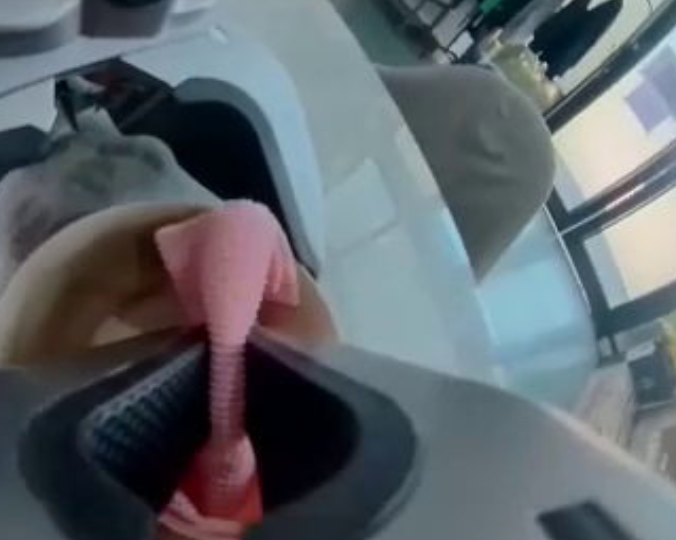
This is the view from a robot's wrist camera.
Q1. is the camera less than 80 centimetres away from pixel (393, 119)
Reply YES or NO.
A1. YES

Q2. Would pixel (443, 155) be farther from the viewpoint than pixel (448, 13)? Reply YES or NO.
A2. NO

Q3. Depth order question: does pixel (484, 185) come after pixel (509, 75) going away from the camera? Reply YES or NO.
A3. NO

